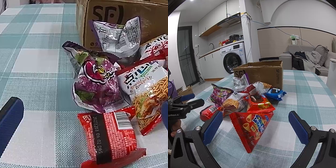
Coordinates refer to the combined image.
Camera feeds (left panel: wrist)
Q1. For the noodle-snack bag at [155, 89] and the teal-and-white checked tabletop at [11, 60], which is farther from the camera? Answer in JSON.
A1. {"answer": "teal-and-white checked tabletop"}

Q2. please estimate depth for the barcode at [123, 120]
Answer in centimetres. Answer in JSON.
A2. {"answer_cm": 16}

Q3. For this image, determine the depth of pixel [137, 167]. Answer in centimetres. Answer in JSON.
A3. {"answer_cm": 15}

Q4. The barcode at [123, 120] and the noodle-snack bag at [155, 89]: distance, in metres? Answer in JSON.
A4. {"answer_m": 0.05}

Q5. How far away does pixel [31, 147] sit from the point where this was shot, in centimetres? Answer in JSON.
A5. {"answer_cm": 16}

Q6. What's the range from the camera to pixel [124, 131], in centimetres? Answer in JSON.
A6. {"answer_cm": 15}

